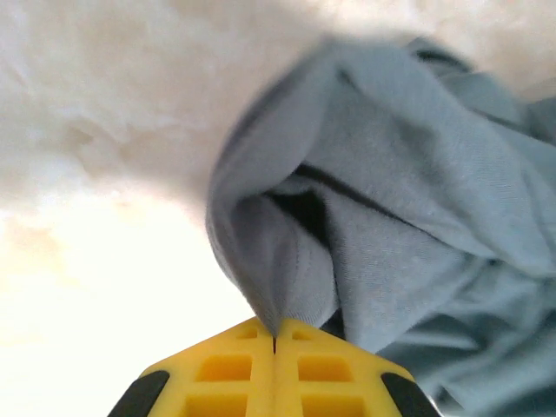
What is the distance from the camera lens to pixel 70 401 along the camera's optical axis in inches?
6.57

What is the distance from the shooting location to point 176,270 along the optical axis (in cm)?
18.1

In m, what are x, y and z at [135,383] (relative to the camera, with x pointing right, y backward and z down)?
(-0.025, -0.061, 0.031)

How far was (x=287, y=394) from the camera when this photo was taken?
5.8 cm

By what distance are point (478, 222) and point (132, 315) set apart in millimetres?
182

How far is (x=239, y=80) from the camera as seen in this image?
187 mm

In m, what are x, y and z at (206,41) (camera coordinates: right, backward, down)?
(-0.035, -0.179, -0.090)

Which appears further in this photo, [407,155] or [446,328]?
[446,328]

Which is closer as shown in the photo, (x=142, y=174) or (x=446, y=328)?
(x=142, y=174)

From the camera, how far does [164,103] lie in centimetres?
17.4

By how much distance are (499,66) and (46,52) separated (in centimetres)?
29.8

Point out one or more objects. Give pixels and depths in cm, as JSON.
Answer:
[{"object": "table", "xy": [87, 287], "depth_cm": 16.6}]

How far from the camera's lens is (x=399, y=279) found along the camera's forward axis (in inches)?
6.20

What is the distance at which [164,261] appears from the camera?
0.179 meters

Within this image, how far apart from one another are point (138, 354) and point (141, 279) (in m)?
0.040

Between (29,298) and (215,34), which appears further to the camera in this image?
(215,34)

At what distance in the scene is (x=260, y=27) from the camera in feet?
0.620

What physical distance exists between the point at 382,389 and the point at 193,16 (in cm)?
18.6
